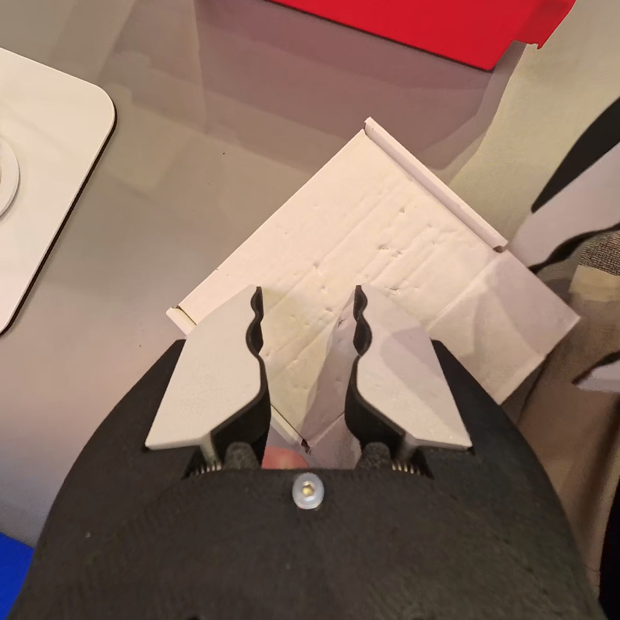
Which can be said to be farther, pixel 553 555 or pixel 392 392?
pixel 392 392

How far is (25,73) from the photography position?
217 mm

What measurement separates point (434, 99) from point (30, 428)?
398 mm

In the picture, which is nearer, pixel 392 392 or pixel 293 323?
pixel 392 392

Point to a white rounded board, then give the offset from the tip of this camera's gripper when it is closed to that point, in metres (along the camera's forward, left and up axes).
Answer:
[50, 174], offset (0.066, 0.208, 0.098)

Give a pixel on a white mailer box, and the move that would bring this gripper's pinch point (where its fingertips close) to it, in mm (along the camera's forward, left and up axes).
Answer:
(352, 268), offset (2, -24, 13)

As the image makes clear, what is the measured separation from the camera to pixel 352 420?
0.074m

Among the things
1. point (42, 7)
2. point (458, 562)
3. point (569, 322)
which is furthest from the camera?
point (42, 7)

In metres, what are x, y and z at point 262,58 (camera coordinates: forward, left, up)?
(0.214, 0.039, 0.207)

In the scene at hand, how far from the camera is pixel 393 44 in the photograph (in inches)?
8.30

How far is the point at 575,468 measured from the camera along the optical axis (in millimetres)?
183

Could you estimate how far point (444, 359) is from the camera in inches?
3.28

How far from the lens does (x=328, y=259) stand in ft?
0.478

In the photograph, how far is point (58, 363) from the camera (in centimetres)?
19.8

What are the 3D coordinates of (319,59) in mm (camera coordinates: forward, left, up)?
(212, -8, 205)

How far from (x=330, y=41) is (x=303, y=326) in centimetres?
24.0

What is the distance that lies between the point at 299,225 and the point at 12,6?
0.343 metres

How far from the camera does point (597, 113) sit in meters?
0.199

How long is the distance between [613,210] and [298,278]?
5.51 inches

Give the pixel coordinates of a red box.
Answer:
(402, 29)
